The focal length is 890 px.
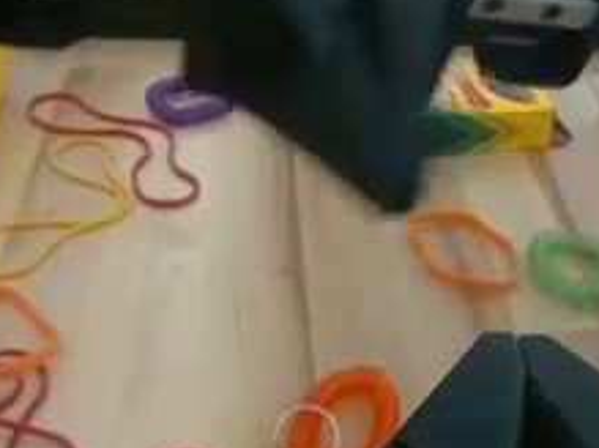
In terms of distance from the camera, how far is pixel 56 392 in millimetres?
367

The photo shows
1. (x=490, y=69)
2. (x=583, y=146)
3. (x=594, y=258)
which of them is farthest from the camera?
(x=583, y=146)

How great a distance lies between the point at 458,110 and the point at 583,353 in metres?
0.18

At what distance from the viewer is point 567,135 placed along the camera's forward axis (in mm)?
537

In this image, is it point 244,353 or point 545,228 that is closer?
point 244,353

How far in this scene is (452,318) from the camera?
0.40 m

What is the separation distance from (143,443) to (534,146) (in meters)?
0.29

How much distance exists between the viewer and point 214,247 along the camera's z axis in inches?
17.43

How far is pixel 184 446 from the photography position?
1.128ft

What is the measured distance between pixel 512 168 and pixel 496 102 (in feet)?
0.13

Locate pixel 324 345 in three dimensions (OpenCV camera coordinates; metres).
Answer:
(0.012, 0.052, 0.387)

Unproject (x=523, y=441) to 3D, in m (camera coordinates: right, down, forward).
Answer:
(0.021, 0.021, 0.082)

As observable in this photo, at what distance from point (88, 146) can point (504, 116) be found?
9.29 inches

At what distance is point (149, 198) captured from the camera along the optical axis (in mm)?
476

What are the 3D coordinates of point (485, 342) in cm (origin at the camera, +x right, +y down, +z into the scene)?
(2.2, 1.4, 10.1)

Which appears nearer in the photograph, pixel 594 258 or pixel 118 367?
pixel 118 367

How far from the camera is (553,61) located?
279mm

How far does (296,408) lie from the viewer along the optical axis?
1.169ft

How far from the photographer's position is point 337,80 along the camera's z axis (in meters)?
0.20

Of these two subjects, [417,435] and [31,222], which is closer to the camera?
[417,435]

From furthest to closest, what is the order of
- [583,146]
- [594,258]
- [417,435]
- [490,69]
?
1. [583,146]
2. [594,258]
3. [490,69]
4. [417,435]

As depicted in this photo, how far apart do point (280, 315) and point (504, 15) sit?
0.19 m
